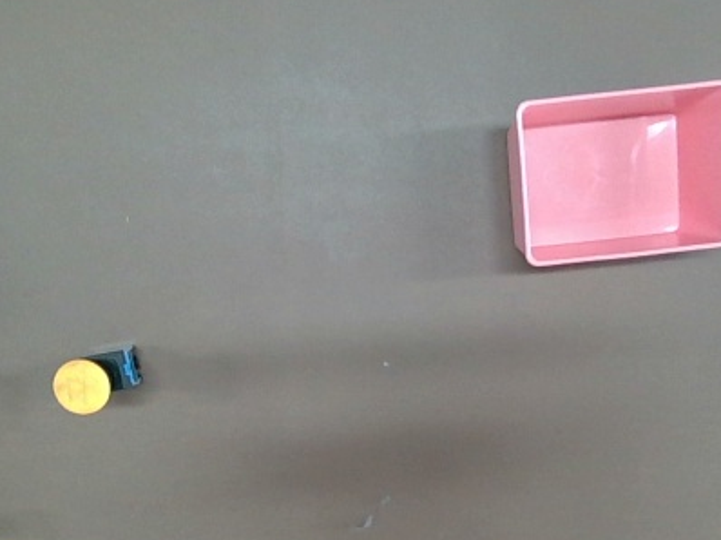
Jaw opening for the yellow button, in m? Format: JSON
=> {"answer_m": 0.04}
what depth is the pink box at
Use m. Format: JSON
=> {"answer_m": 0.53}
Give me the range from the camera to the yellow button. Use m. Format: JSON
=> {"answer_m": 0.49}
